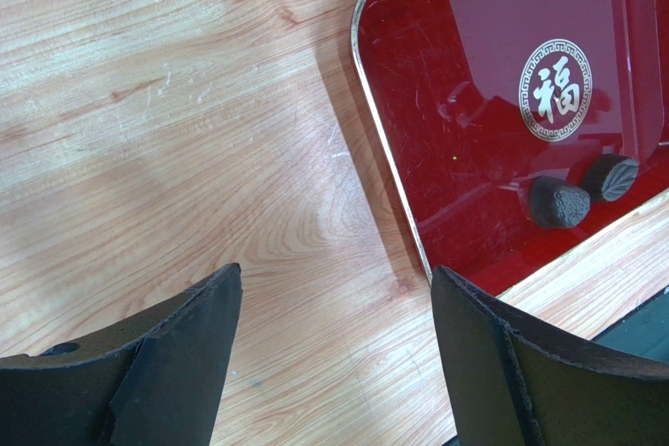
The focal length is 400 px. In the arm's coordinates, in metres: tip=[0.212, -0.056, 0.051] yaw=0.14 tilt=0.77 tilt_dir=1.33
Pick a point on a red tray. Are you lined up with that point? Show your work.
Red tray: pixel (475, 112)
Spot straight below the gripper: (302, 250)
Error right in the image ≈ 0.092 m
Error up in the image ≈ 0.068 m
Image right, in the arm's axes = (cos(yaw), sin(yaw)) = (cos(0.14), sin(0.14)) = (0.990, 0.140)
Image up, in the arm's axes = (-sin(yaw), cos(yaw)) = (-0.140, 0.990)
Move = error right · image right + error up · image up = 0.092 · (0.990, 0.140) + 0.068 · (-0.140, 0.990) = (0.082, 0.080) m
Target = tip + move = (0.212, -0.056) + (0.082, 0.080) = (0.294, 0.024) m
Length of the move = √(0.082² + 0.080²) = 0.115 m
Lined up (within 0.02 m)? 0.115 ≥ 0.02, so no
